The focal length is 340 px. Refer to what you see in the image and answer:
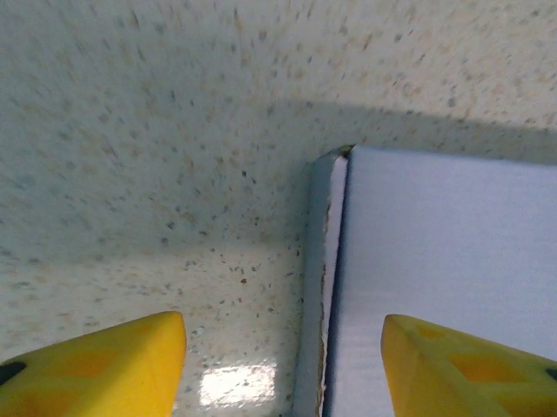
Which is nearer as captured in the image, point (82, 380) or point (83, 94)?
point (82, 380)

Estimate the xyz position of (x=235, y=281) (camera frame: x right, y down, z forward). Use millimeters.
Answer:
(-18, 31, 144)

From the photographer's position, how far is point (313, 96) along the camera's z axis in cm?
14.6

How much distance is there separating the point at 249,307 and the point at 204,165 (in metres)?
0.063

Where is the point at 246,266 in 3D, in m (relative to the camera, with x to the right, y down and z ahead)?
(-0.014, 0.025, 0.145)

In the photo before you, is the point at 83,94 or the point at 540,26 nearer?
the point at 83,94

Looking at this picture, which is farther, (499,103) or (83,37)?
(499,103)

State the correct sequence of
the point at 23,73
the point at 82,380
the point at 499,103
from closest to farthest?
the point at 82,380, the point at 23,73, the point at 499,103

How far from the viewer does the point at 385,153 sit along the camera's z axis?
0.119 metres

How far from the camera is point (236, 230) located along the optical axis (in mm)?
143

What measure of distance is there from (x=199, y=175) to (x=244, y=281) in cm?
4.9

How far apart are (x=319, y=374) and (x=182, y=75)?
0.416 ft

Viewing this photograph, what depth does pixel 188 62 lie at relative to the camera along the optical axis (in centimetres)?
13.6

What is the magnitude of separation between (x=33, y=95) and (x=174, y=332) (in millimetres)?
108

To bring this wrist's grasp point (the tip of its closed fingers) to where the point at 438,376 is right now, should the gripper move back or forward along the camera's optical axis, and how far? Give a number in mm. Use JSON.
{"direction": "back", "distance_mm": 32}

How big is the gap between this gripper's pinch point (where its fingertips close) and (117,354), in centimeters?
4.2

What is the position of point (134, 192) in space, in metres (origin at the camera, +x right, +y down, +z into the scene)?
(-0.058, -0.006, 0.135)

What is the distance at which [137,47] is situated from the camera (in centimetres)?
13.3

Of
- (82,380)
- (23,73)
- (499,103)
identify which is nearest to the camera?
(82,380)

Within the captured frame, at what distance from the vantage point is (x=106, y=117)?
13.2 centimetres

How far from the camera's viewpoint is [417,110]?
0.155 metres

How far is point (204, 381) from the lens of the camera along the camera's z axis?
14.4 cm

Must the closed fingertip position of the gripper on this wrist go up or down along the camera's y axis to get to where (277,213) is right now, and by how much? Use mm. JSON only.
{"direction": "up", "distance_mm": 32}

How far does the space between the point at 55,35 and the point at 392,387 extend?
6.48 inches

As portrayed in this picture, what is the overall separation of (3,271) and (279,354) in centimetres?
11.5

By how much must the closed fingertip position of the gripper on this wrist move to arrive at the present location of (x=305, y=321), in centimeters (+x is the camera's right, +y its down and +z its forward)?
(1.0, 1.3, 5.0)

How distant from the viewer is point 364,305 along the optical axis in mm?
119
